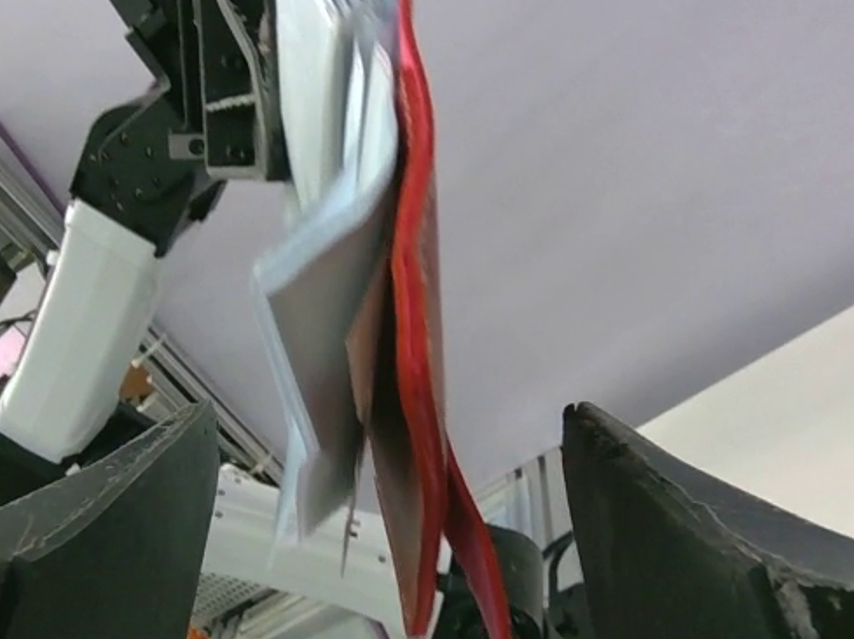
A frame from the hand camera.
The left-right offset of the cover at pixel (416, 259) with respect to the end effector is 0.004 metres right.
The camera sees the cover at pixel (416, 259) at a depth of 0.104 metres.
